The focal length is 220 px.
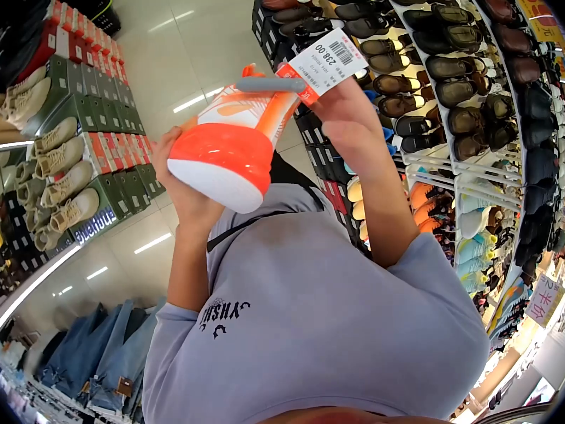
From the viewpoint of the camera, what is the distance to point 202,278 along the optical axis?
310 millimetres

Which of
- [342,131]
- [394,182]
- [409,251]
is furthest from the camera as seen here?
[409,251]

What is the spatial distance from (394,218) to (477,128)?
0.729 metres

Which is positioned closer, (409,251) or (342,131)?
(342,131)

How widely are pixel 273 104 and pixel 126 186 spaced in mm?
927

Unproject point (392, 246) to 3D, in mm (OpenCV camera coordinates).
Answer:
(168, 53, 299)

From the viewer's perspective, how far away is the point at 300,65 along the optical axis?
0.530ft

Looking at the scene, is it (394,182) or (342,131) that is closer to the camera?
(342,131)

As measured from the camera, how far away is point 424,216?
1033 mm

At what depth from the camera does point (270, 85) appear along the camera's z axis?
0.525 feet

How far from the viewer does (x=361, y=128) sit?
164mm

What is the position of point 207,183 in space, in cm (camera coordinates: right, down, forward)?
(-5.8, -2.2, 16.2)

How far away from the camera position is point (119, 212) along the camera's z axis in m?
0.676

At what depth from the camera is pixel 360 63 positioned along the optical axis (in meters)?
0.150

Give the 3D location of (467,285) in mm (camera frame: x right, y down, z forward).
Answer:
(1027, 414, 822)

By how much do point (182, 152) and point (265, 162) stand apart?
0.233 feet

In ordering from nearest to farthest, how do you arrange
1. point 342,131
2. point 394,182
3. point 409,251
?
point 342,131 → point 394,182 → point 409,251

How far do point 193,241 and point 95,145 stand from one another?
2.605 ft

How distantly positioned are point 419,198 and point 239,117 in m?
1.141

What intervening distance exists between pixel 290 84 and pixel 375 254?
28.0 cm

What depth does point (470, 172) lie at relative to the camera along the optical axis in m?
0.661

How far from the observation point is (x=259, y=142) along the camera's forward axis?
17.0 centimetres
